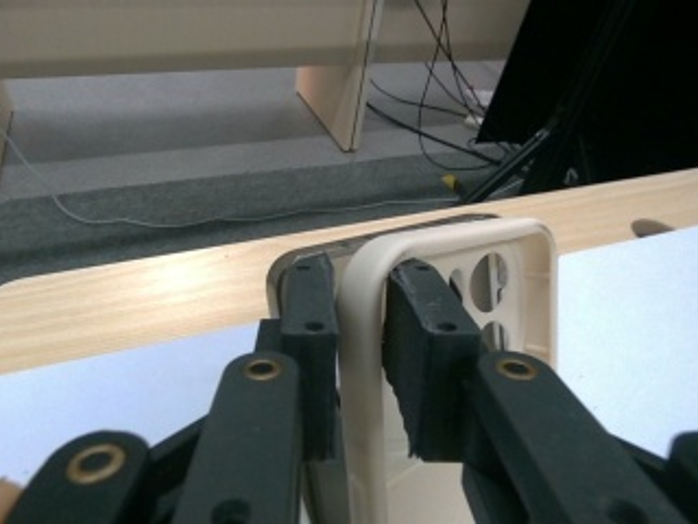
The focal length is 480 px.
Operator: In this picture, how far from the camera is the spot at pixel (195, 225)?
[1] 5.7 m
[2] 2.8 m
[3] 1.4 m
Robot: 3
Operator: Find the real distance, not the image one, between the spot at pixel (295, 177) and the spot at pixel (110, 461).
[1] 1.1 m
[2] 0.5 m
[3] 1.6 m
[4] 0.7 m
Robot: 3
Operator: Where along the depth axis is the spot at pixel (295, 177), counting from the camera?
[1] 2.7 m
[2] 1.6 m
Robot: 2
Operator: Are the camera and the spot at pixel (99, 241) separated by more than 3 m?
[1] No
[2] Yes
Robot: 1
